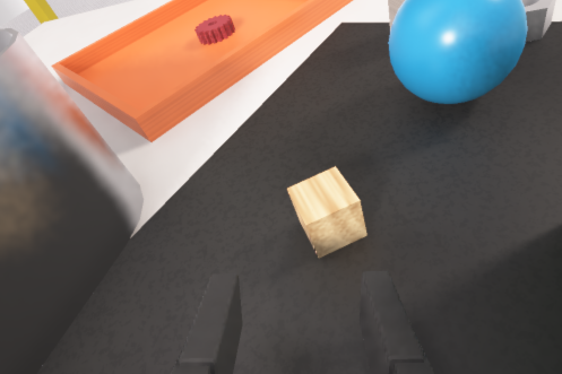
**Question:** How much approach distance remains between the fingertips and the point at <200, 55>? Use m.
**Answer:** 0.23 m in the pointing direction.

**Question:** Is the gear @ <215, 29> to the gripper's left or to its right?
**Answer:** Left, no doubt.

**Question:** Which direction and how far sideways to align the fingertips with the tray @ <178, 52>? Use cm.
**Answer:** Looks like 10 cm left.

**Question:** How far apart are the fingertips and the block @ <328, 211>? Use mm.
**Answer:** 32 mm.

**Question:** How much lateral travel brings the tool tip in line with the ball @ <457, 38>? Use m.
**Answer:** Around 0.06 m right.

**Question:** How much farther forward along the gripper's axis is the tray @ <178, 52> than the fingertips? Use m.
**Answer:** 0.25 m in the pointing direction.

